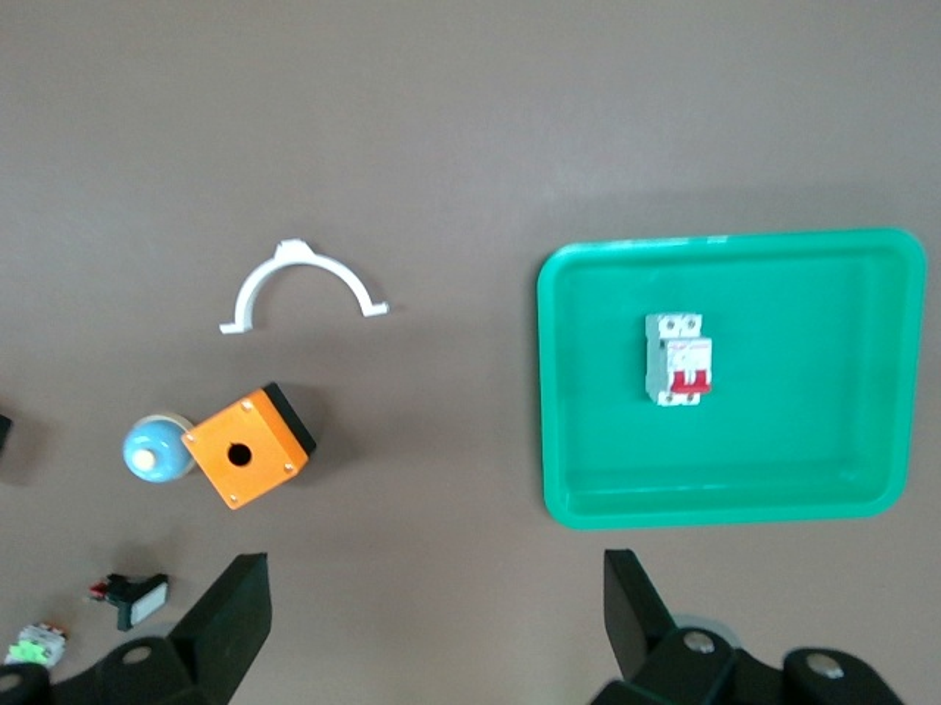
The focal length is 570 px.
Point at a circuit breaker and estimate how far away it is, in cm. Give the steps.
Pixel: (678, 348)
Endpoints: (678, 313), (678, 404)
Span in pixels = 404 - 313 = 91 px
Actual span: about 7.8 cm
Depth = focal length * actual span / span in pixels = 570 * 7.8 / 91 = 48.9 cm
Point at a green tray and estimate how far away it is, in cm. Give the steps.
Pixel: (799, 434)
Endpoints: (728, 237), (741, 520)
Span in pixels = sqrt((741 - 728)^2 + (520 - 237)^2) = 283 px
Actual span: about 26.0 cm
Depth = focal length * actual span / span in pixels = 570 * 26.0 / 283 = 52.4 cm
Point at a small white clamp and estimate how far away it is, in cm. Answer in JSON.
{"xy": [291, 253], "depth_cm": 49.7}
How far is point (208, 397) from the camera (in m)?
0.54
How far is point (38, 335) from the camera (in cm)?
53.0
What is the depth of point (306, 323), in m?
0.52
